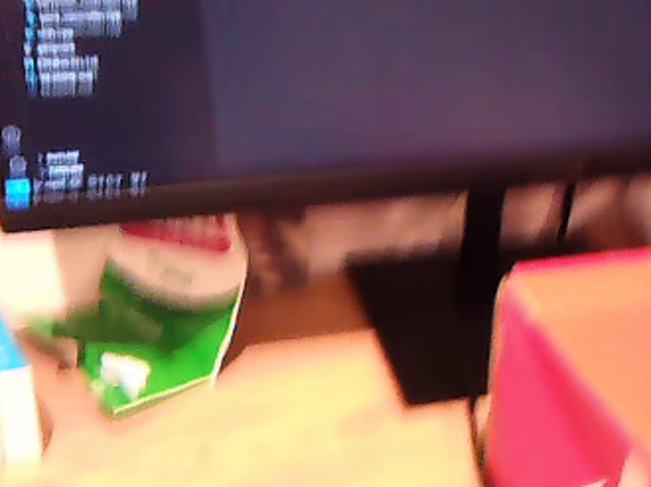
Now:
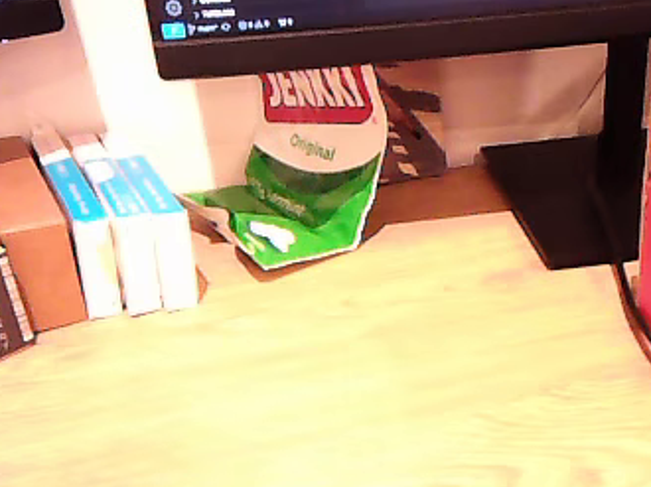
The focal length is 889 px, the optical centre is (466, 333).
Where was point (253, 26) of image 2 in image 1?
[104, 182]
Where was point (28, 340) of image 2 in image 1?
out of view
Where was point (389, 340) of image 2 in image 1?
out of view
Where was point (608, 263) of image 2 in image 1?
[464, 399]
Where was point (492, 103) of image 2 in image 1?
[356, 213]
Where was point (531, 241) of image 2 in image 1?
[390, 371]
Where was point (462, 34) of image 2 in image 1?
[320, 189]
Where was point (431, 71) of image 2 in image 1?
hidden
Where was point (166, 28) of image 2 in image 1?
[10, 185]
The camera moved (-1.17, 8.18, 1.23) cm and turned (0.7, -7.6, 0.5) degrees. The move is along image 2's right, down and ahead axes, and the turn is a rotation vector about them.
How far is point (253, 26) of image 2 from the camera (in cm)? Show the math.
Same point in image 1: (104, 182)
Lens distortion: small
Corrected for the turn = (104, 182) rotated by (-0.7, 7.6, -0.5) degrees = (235, 202)
Shift in y = 202 - 26 = 176 px
Pixels from centre = 202 - 333 = -131 px
Depth = (focal length * move down - pixels from centre * move ahead) / shift = (889 * 8.18 - (-131) * 1.23) / 176 = (7272.02 - (-161.13)) / 176 = 7433.15 / 176 = 42.2 cm
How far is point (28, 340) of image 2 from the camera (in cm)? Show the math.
Same point in image 1: out of view, so can't triangulate
Estimated depth: about 42.4 cm
